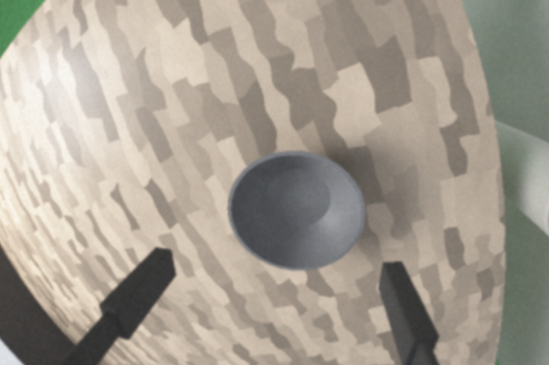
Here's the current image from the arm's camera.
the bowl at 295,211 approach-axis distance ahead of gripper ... 13.8 cm
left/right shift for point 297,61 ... 0.2 cm right
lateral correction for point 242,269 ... left
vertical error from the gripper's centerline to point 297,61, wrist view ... 9.0 cm up
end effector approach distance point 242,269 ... 15.3 cm
